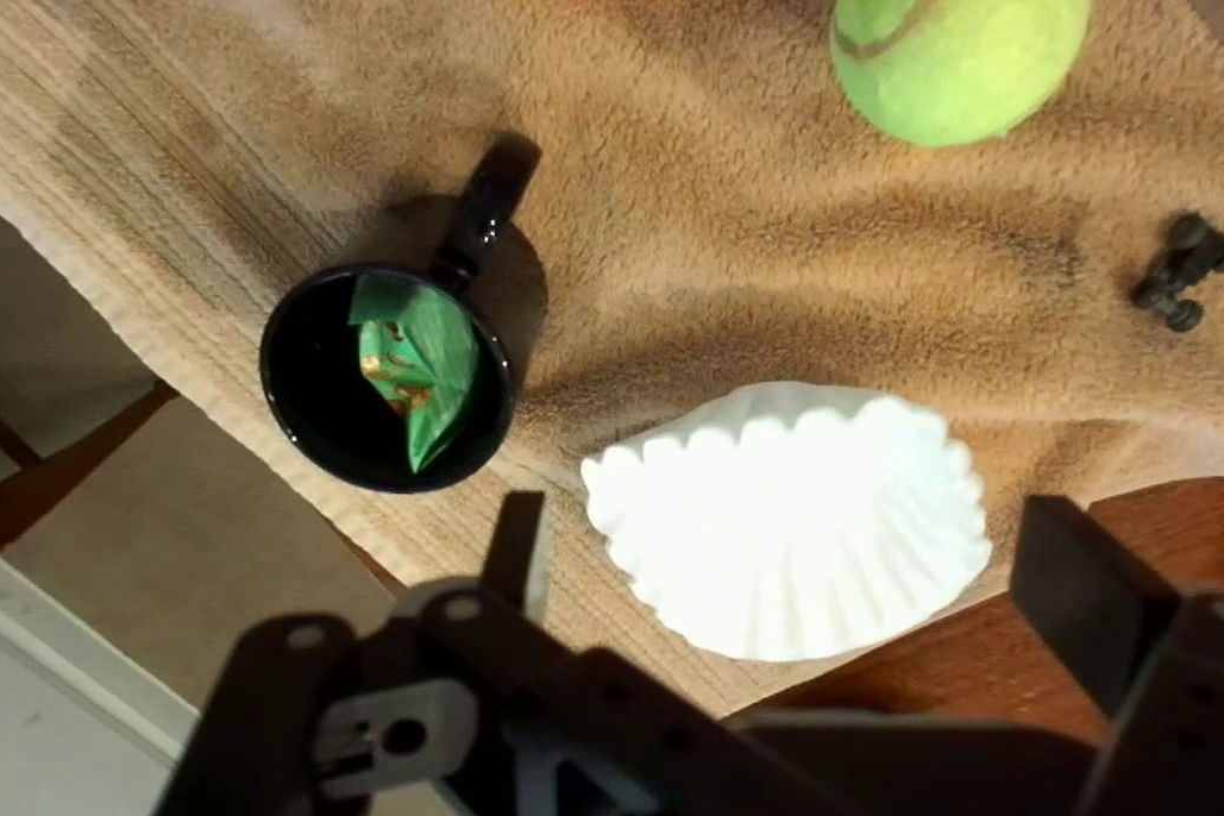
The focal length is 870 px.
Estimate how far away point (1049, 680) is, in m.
0.443
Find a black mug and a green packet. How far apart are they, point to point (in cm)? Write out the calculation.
Black mug: pixel (445, 242), depth ~ 27.4 cm
Green packet: pixel (419, 349), depth ~ 30.1 cm
Difference across the image ~ 3.4 cm
Depth difference = 30.1 - 27.4 = 2.7 cm
Straight-line distance = sqrt(difference across the image**2 + depth difference**2) = sqrt(3.4**2 + 2.7**2) = 4.3 cm
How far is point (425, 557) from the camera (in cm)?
43.2
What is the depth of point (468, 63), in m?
0.322
